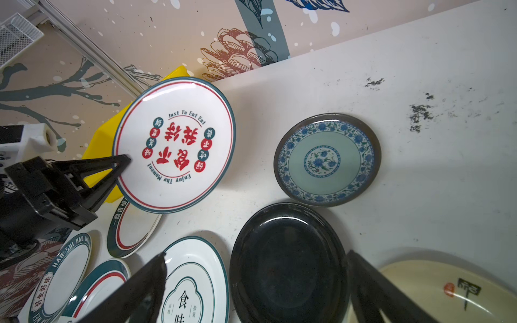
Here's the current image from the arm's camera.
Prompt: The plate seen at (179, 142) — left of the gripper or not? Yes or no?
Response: yes

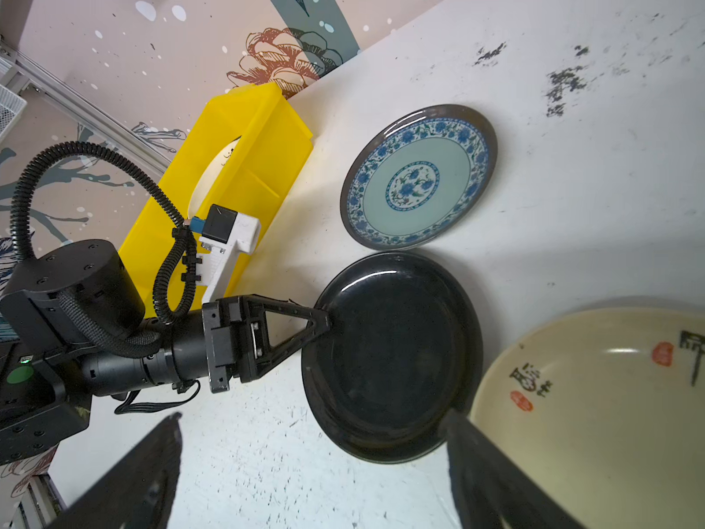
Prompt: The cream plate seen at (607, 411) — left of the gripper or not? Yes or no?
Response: no

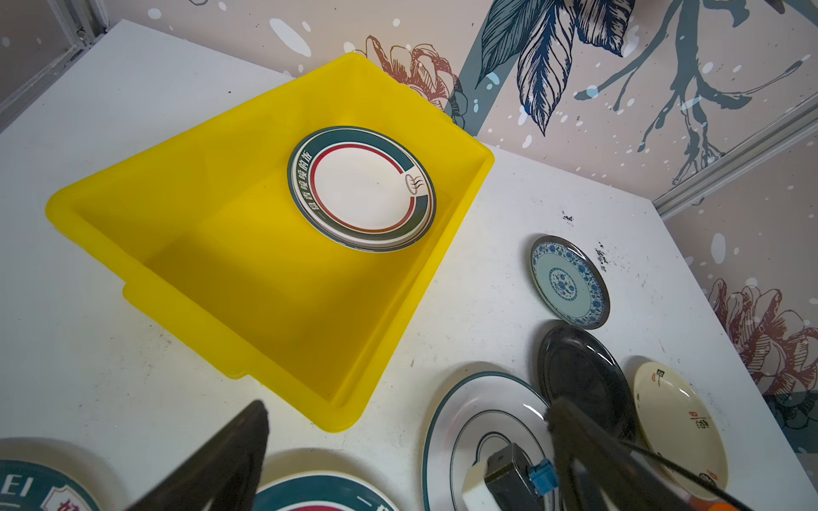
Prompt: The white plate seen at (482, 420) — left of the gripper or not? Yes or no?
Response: no

